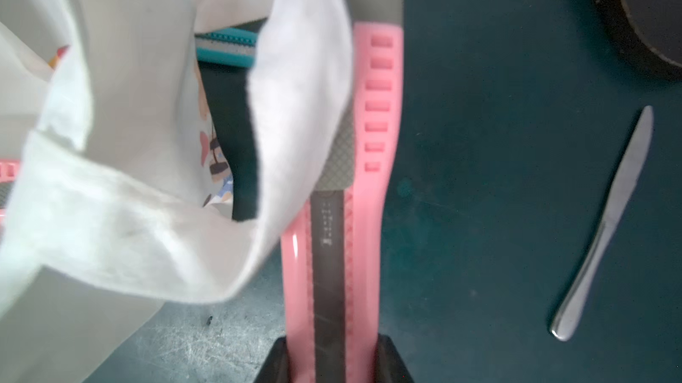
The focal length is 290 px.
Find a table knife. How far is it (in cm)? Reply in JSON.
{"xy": [604, 226], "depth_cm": 23.1}
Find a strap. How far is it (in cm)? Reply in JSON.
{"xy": [132, 226], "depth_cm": 5.7}
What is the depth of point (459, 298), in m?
0.229
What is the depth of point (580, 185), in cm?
23.3
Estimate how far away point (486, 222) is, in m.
0.232
